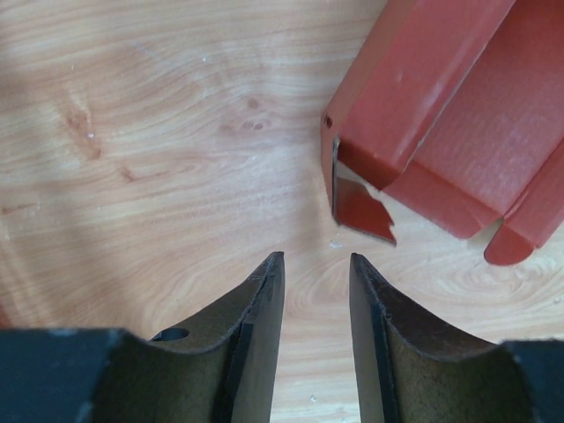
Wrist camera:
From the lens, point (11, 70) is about 20 centimetres away.
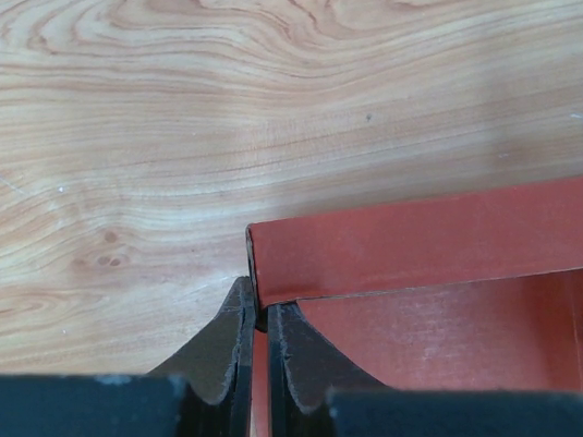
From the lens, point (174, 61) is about 20 centimetres away.
